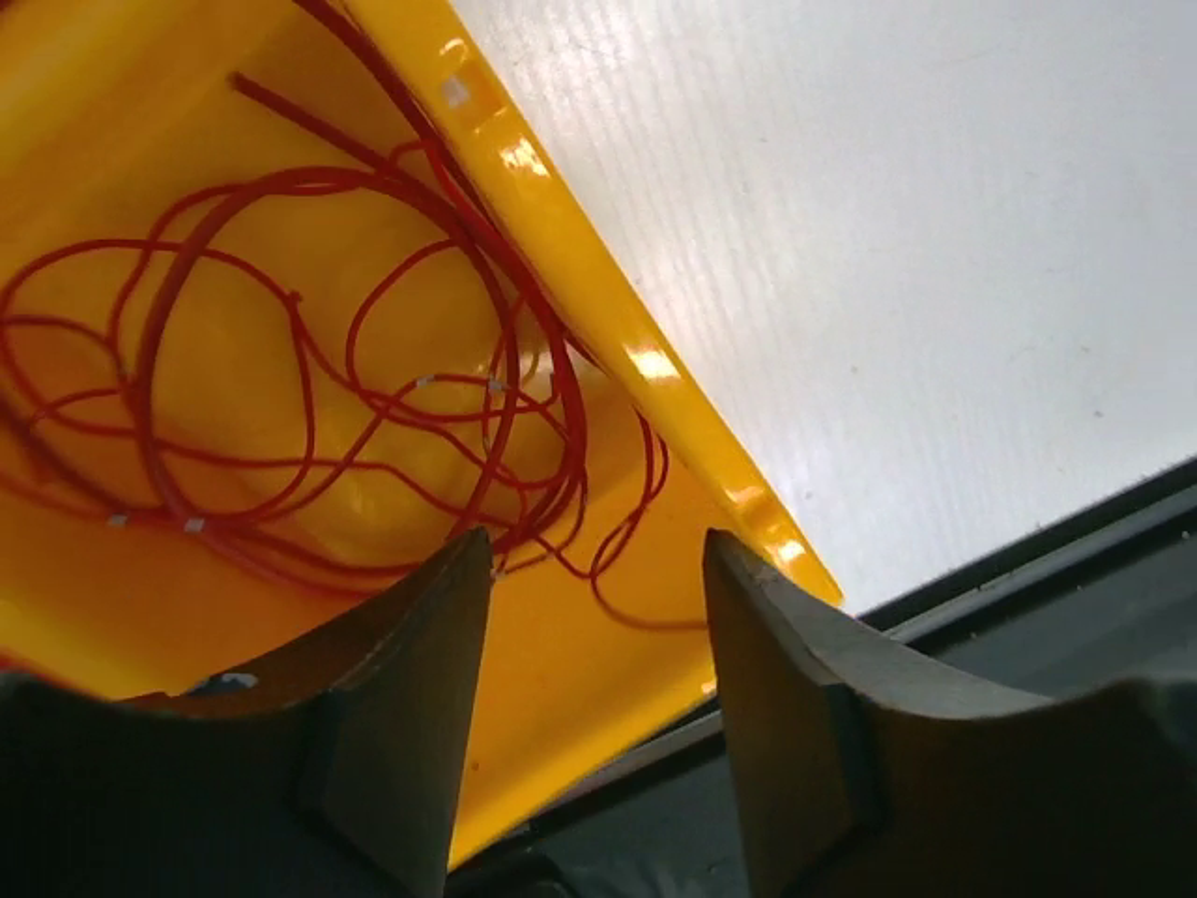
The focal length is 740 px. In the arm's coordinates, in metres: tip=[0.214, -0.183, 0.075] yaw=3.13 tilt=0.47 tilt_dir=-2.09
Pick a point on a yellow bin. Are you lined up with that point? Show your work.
Yellow bin: at (122, 120)
Where the gripper would land: (546, 426)
Error right in the picture ≈ -0.082 m
Error up in the picture ≈ 0.078 m
Picture right, in the arm's axes = (cos(yaw), sin(yaw)) = (cos(3.13), sin(3.13)) = (-1.000, 0.012)
Picture up, in the arm's axes = (-sin(yaw), cos(yaw)) = (-0.012, -1.000)
Move = error right × picture right + error up × picture up = -0.082 × (-1.000, 0.012) + 0.078 × (-0.012, -1.000) = (0.081, -0.079) m
New position = tip + move = (0.214, -0.183) + (0.081, -0.079) = (0.295, -0.262) m
Length of the move = √(0.081² + (-0.079)²) = 0.113 m
Lined up (within 0.02 m)? 0.113 ≥ 0.02, so no
